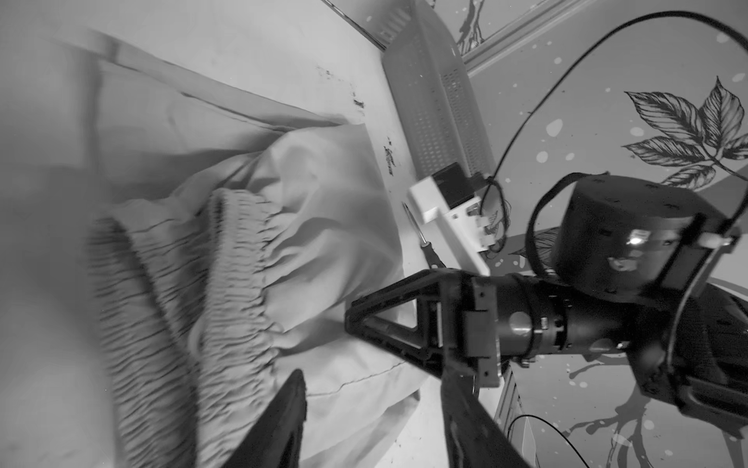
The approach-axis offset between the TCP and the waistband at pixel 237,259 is 0.067 meters.
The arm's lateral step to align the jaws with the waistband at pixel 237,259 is 0.076 meters to the left.
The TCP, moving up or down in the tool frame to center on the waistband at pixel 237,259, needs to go 0.005 meters up.
